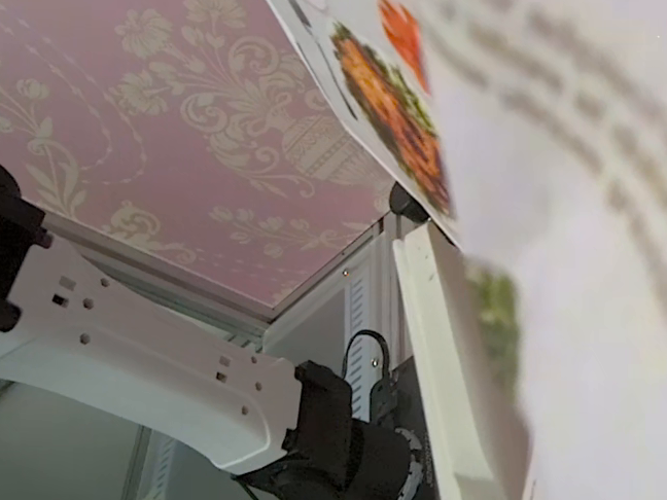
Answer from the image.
**Answer this for the image: the spot at pixel (83, 165) closer to the camera than the spot at pixel (262, 470)? Reply YES or NO.**
NO

**How far from the spot at pixel (305, 323) is the spot at pixel (395, 472)? Round it. Use a full sentence.**
Measured in 3D, the distance from the spot at pixel (395, 472) to the spot at pixel (305, 323) is 32 centimeters.

**What's the camera depth reading for the spot at pixel (259, 172)? Round it. Use a full sentence.**
The distance from the camera to the spot at pixel (259, 172) is 83 centimeters.

